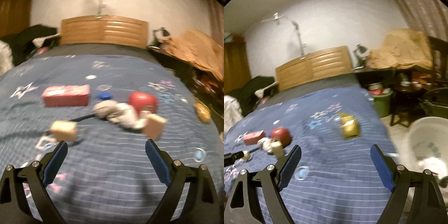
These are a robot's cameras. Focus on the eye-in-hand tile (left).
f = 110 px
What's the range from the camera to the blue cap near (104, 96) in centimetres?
31.2
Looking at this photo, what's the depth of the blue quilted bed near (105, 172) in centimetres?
15.5
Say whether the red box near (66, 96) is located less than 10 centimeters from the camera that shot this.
no
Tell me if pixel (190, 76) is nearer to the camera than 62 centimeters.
no
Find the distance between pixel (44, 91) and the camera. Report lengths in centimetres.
26.0
